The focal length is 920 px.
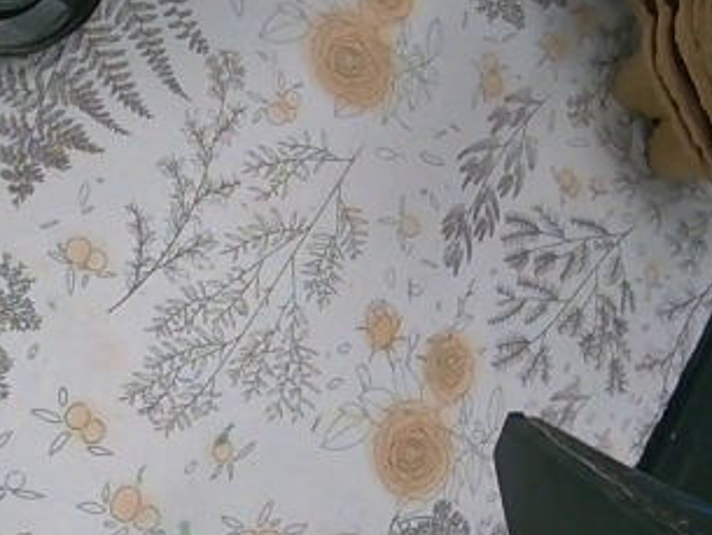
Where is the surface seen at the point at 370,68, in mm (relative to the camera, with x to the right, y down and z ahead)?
(5, -87, 416)

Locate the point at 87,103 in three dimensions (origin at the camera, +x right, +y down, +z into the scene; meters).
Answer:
(-0.102, -0.062, 0.342)

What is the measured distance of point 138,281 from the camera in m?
0.341

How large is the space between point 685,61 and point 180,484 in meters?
0.296

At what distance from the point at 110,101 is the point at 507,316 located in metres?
0.204

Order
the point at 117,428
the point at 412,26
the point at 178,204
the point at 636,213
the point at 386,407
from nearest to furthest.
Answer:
the point at 117,428
the point at 178,204
the point at 386,407
the point at 412,26
the point at 636,213

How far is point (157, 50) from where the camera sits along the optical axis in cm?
36.2

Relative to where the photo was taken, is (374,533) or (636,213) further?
(636,213)

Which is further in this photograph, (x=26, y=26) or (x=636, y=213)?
(x=636, y=213)

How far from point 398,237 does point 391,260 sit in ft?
0.037

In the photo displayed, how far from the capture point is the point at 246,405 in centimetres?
35.6

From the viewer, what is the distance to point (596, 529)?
0.112 meters

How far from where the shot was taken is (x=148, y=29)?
361 millimetres

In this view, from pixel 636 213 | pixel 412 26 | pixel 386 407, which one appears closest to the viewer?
pixel 386 407

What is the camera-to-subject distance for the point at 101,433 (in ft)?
1.061

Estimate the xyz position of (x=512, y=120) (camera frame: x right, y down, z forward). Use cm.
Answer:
(7.3, -7.0, 45.5)

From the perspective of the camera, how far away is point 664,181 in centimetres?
50.4

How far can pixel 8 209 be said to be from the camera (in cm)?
31.9

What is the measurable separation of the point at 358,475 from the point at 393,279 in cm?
8.6

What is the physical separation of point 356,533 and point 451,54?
223 millimetres

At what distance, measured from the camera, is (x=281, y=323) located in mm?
371

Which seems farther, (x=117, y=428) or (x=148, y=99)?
(x=148, y=99)

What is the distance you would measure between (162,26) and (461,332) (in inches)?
7.24
